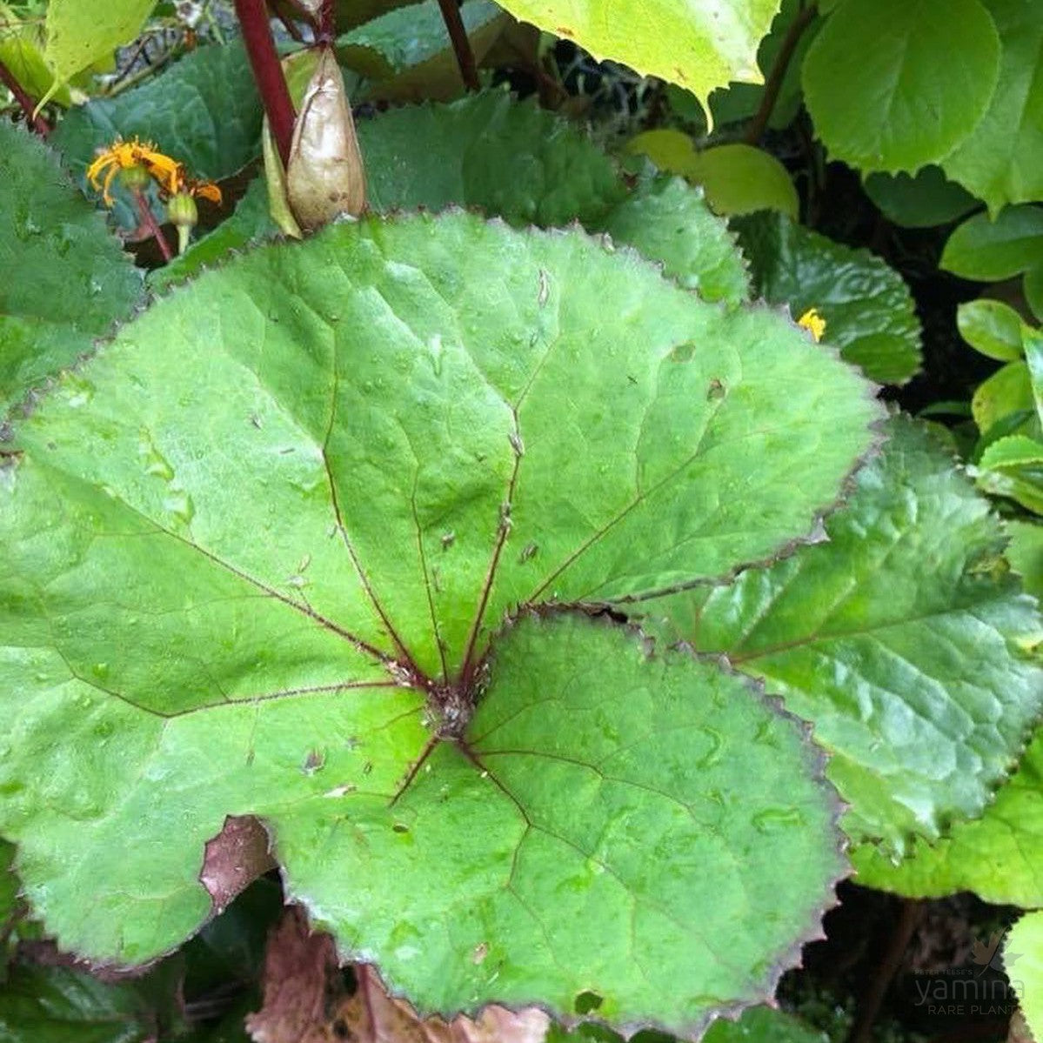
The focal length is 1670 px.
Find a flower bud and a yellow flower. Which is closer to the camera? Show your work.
Flower bud: pixel (325, 151), depth: about 50.8 cm
Yellow flower: pixel (150, 166), depth: about 61.8 cm
Comparison: 50.8 < 61.8
Closer to the camera: flower bud
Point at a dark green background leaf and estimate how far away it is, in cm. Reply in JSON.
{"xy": [837, 293], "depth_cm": 71.4}
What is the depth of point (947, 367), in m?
0.808
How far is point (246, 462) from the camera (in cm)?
48.6
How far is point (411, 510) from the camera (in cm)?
49.8
